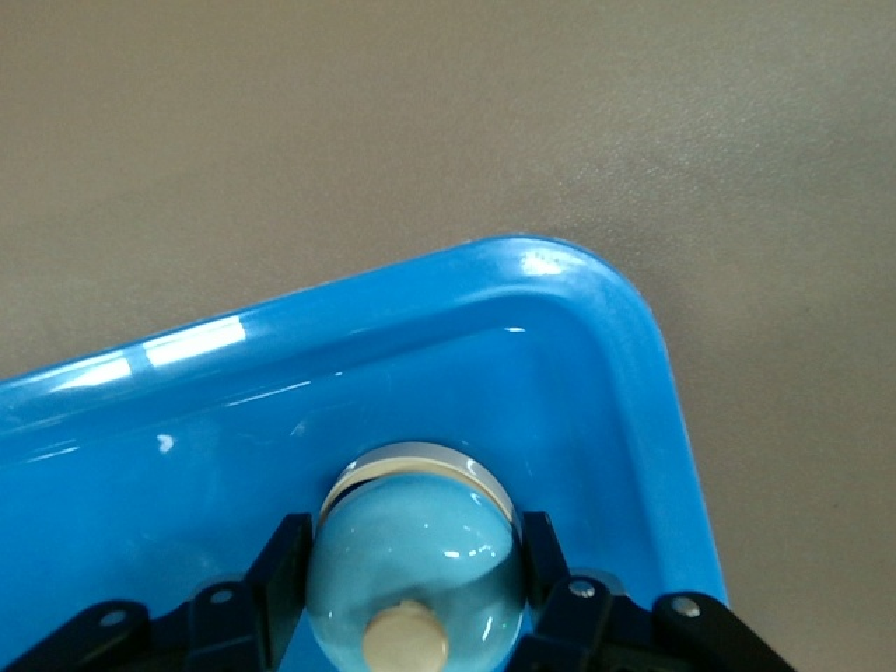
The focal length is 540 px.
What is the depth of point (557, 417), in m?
0.157
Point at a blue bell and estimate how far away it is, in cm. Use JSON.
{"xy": [415, 539], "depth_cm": 12.5}
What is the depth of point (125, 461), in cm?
16.3
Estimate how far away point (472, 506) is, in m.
0.132
